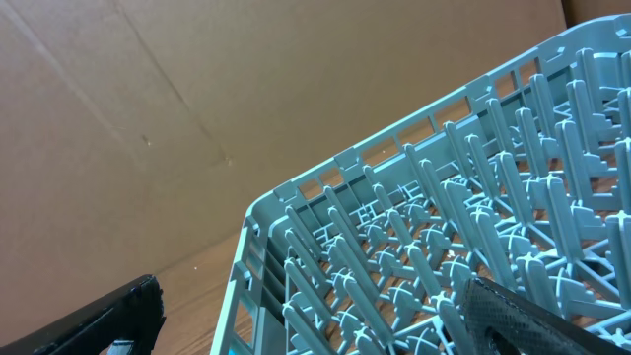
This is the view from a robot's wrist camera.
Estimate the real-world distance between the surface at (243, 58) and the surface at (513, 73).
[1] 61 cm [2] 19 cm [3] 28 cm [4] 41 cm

4

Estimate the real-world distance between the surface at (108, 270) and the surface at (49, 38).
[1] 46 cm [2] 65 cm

1

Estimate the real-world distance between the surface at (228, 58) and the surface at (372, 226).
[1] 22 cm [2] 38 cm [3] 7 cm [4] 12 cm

2

